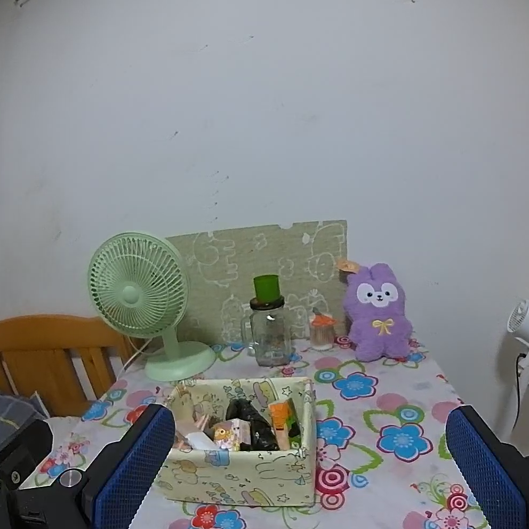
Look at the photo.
Which way would a fan aimed from the purple plush bunny at the green desk fan push the air, right or left as seen by the camera?
(A) right
(B) left
B
Compared with the spot now at the image centre, does the purple plush bunny slip out of the picture earlier or later when the camera turns right?
(A) later
(B) earlier
A
Of left or right, which half of the picture contains the green desk fan?
(A) left
(B) right
A
